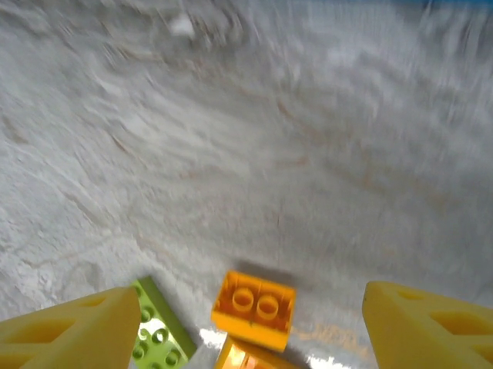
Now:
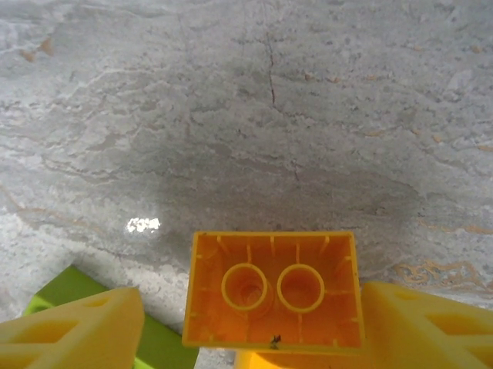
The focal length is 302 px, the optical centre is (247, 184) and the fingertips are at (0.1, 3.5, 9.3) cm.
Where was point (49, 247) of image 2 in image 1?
[142, 262]
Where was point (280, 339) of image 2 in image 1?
[254, 322]
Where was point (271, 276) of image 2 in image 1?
[256, 299]
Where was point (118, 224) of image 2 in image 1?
[185, 260]
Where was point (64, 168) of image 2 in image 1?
[172, 225]
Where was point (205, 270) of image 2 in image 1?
[226, 289]
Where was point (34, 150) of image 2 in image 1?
[162, 212]
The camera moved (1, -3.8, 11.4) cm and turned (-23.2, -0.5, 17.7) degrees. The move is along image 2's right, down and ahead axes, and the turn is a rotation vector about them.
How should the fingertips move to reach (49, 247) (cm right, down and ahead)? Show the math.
Same point in image 1: (142, 262)
Lens distortion: small
Without the rotation = (142, 262) rotated by (23.2, 0.5, -17.7) degrees = (158, 166)
Shift in x = 158 - 49 = 109 px
Pixels from centre = 158 - 247 = -89 px
Depth = (focal length * move right - pixels from centre * move ahead) / shift = (302 * 1 - (-89) * 11.4) / 109 = (302 - (-1014.6)) / 109 = 1316.6 / 109 = 12.1 cm
Right of the camera = (x - centre x) * depth / focal length = (49 - 247) * 12.1 / 302 = -7.9 cm
Down from the camera = (y - centre y) * depth / focal length = (247 - 184) * 12.1 / 302 = 2.5 cm
Offset = (right, down, depth) - fingertips = (-7.9, 2.5, 12.1) - (0.1, 3.5, 9.3) = (-8.0, -1.0, 2.8) cm
Between the fingers? no
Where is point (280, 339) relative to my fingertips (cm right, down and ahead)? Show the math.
Same point in image 1: (254, 322)
Lens distortion: small
Without the rotation = (254, 322) rotated by (23.2, 0.5, -17.7) degrees = (276, 185)
Shift in y = 185 - 339 = -154 px
Pixels from centre = 185 - 184 = 1 px
Depth = (focal length * move down - pixels from centre * move ahead) / shift = (302 * (-3.8) - 1 * 11.4) / (-154) = (-1147.6 - 11.4) / (-154) = -1159 / (-154) = 7.5 cm
Right of the camera = (x - centre x) * depth / focal length = (280 - 247) * 7.5 / 302 = 0.8 cm
Down from the camera = (y - centre y) * depth / focal length = (339 - 184) * 7.5 / 302 = 3.8 cm
Offset = (right, down, depth) - fingertips = (0.8, 3.8, 7.5) - (0.1, 3.5, 9.3) = (0.7, 0.3, -1.8) cm
Between the fingers? yes
